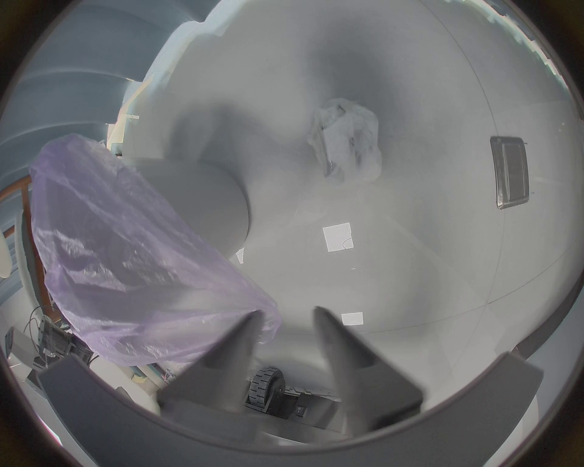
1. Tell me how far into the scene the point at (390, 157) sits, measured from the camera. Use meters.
About 0.178 meters.
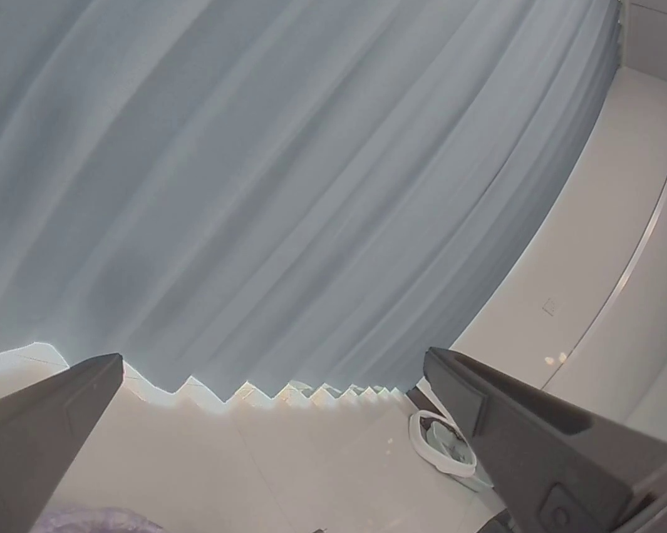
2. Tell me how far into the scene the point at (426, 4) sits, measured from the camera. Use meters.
About 0.513 meters.
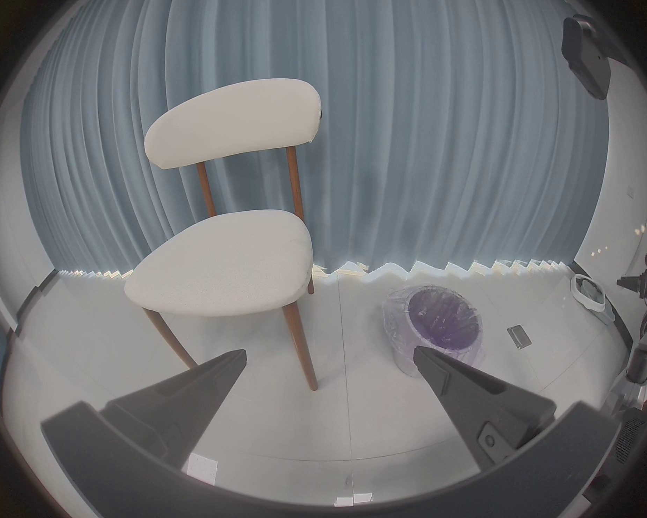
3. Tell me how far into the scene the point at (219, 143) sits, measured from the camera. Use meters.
About 0.415 meters.
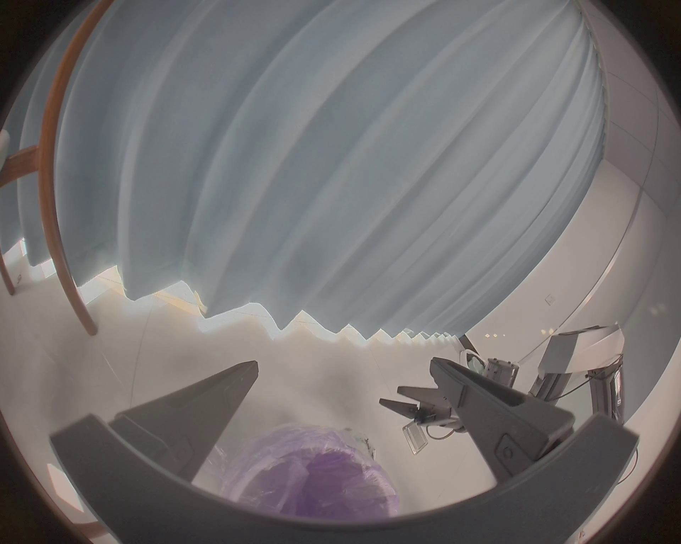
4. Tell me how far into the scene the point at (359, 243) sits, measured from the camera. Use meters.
About 0.397 meters.
